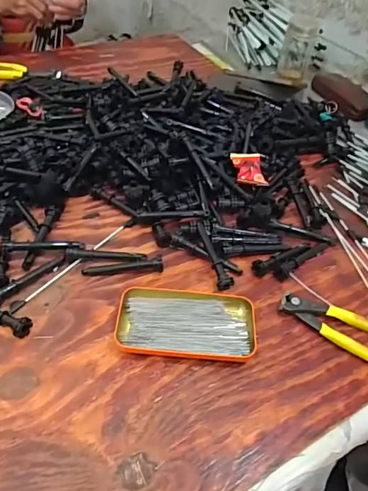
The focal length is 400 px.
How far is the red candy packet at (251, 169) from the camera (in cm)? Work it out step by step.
Endpoints: (230, 153), (268, 185)
Real size ~ 7.2 cm
Size in pixels = sqrt((268 - 230)**2 + (185 - 153)**2) = 50 px
Distance from the camera = focal length * real size / size in pixels = 400 * 7.2 / 50 = 57.6 cm
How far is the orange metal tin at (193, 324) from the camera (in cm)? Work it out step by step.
Endpoints: (116, 318), (256, 330)
Real size ~ 14.9 cm
Size in pixels = sqrt((256 - 116)**2 + (330 - 318)**2) = 141 px
Distance from the camera = focal length * real size / size in pixels = 400 * 14.9 / 141 = 42.3 cm
